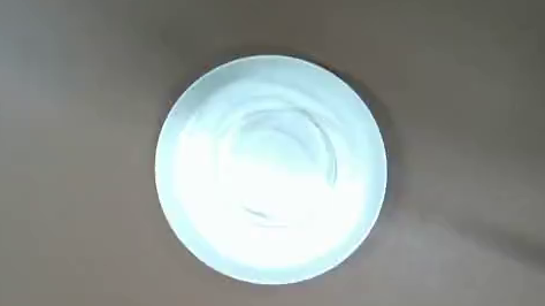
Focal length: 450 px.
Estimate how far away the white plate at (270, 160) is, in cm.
36.6
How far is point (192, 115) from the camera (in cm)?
35.7
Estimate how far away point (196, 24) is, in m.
0.346
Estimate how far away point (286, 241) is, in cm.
38.3
